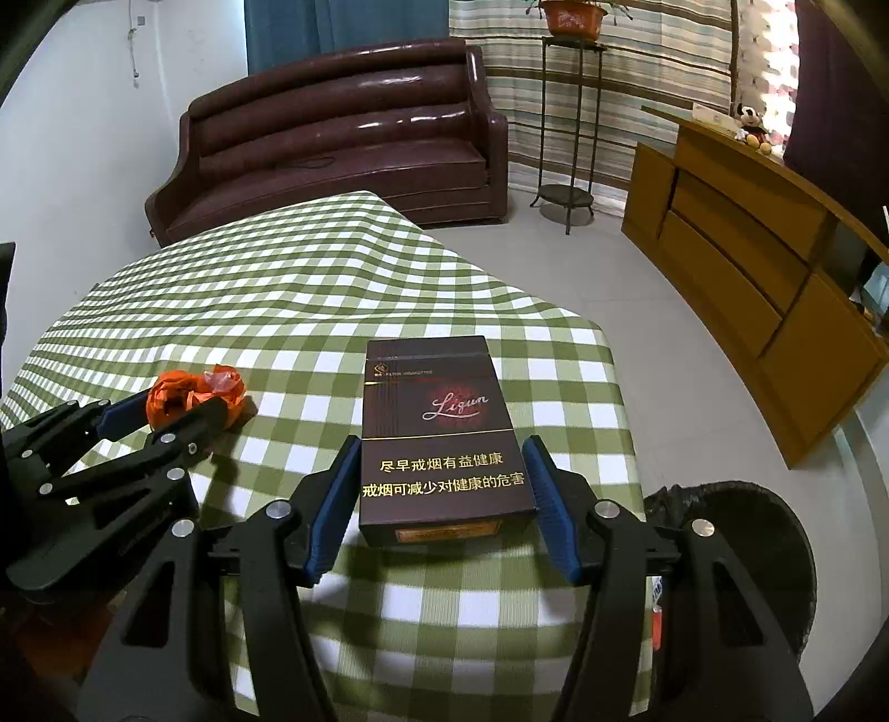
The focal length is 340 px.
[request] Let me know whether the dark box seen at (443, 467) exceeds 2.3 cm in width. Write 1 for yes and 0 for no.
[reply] 1
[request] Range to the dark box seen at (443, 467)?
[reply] around 104 mm
